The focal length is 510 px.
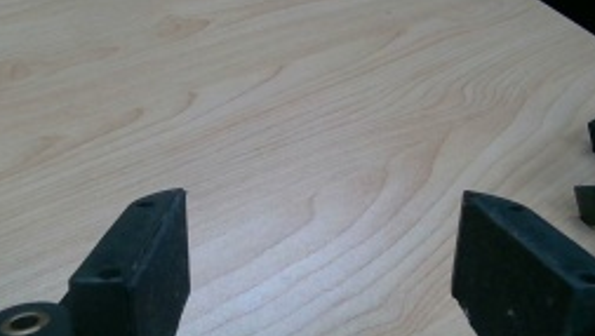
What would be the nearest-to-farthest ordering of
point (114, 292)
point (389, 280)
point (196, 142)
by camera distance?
1. point (114, 292)
2. point (389, 280)
3. point (196, 142)

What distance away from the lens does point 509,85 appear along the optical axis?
0.37 metres

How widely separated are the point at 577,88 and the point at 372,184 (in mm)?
207

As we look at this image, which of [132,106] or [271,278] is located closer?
[271,278]

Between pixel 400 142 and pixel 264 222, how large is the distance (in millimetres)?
105

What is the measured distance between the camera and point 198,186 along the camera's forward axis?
0.25 meters

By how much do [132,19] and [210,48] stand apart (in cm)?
5.6

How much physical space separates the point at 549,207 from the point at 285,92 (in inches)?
6.52

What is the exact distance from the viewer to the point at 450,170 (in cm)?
29.7

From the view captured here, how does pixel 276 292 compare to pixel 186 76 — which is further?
pixel 186 76

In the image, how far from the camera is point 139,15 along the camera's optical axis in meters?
0.34

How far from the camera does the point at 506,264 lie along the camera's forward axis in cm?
8.6

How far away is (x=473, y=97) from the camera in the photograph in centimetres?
35.0

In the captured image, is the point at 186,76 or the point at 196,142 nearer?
the point at 196,142

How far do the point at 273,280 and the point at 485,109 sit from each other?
0.20 metres

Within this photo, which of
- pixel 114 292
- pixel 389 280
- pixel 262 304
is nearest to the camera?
pixel 114 292

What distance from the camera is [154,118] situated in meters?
0.28

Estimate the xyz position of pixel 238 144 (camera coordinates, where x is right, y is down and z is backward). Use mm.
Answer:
(-32, -13, -279)

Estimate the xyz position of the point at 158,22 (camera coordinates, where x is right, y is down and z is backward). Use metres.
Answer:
(-0.092, -0.096, -0.339)

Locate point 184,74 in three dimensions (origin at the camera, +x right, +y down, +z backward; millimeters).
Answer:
(-69, -56, -309)

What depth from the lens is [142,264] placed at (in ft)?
0.24

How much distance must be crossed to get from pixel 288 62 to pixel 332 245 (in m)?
0.14

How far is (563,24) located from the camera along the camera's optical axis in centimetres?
44.7
